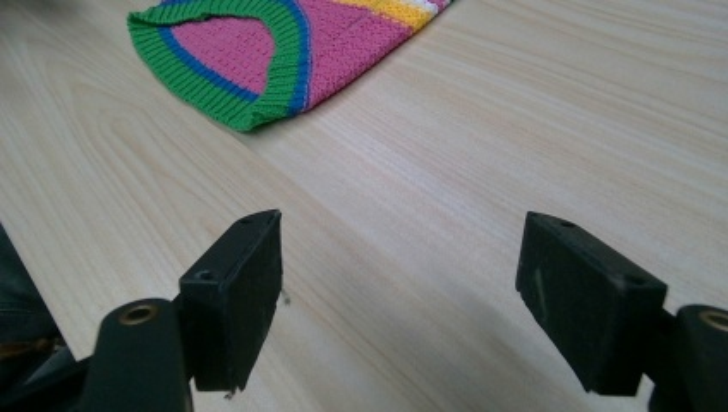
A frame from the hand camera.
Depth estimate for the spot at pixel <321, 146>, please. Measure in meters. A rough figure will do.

0.17 meters

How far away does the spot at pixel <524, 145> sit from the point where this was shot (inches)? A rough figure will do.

6 inches

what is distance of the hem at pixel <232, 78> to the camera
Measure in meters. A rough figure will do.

0.20 meters

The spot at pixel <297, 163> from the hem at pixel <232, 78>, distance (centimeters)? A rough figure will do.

7 centimeters

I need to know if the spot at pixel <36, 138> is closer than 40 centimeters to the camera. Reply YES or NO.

YES

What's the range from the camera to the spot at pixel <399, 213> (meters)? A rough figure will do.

0.15 meters

